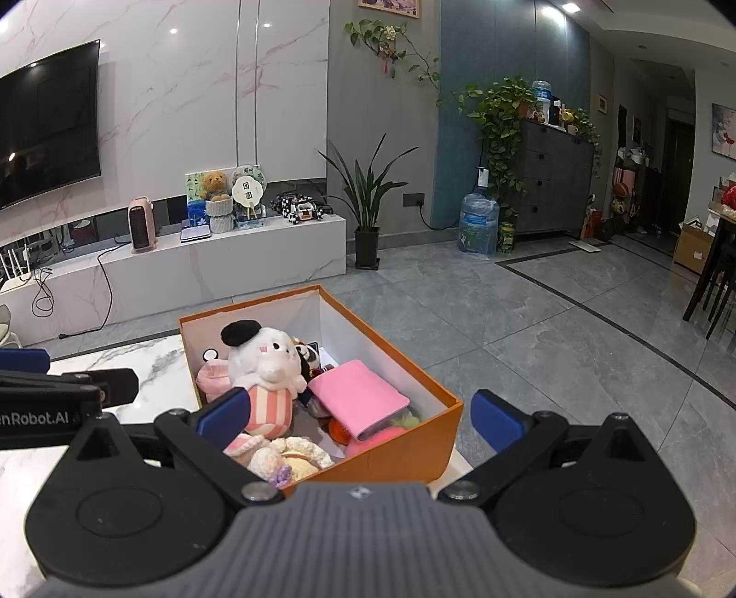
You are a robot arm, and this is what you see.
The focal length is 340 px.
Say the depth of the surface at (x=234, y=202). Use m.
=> 1.57
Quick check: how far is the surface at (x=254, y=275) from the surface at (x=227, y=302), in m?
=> 0.19
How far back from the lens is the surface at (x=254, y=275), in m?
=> 1.62
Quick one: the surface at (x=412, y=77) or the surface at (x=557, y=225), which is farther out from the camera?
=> surface at (x=557, y=225)
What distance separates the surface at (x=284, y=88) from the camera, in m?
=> 1.49
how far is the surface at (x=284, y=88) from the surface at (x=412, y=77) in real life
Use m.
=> 0.82
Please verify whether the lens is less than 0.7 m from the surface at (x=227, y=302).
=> No
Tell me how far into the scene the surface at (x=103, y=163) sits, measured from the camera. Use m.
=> 1.22
